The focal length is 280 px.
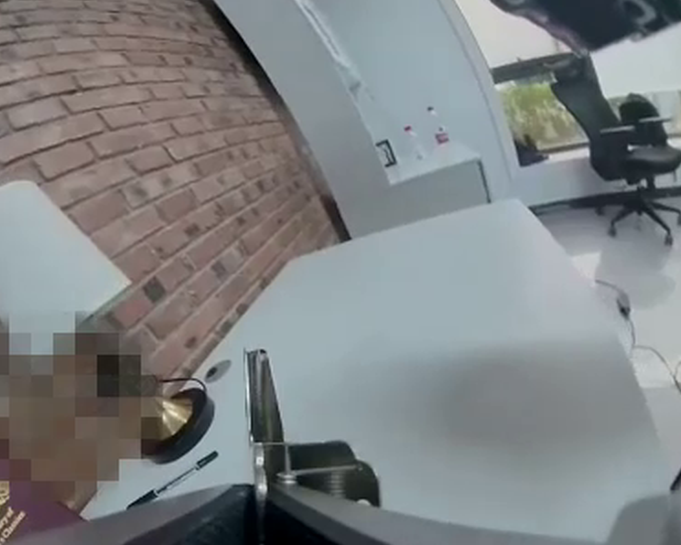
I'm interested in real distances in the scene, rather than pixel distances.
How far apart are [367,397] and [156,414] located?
0.277 m

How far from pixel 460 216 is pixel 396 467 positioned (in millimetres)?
572

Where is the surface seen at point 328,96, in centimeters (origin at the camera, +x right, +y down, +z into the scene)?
(-1.0, -68.4, 105.6)

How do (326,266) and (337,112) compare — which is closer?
(326,266)

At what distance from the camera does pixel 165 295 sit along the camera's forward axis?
17.86 inches

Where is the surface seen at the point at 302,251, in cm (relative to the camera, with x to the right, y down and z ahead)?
(-13.1, -7.7, 101.1)

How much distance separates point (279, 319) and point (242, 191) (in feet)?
1.447

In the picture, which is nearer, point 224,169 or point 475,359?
point 475,359

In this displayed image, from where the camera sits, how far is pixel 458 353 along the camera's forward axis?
0.997 ft

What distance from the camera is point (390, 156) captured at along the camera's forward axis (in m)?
1.702

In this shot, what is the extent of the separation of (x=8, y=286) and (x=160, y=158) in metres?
0.477

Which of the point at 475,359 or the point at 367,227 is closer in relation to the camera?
the point at 475,359

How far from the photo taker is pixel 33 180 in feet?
0.889

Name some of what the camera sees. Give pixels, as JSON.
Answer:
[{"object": "thin strip", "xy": [257, 399]}]

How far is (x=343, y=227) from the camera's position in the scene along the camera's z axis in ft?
4.815

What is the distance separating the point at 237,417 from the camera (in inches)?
11.93

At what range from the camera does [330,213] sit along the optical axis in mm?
1367

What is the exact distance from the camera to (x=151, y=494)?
19.6 centimetres
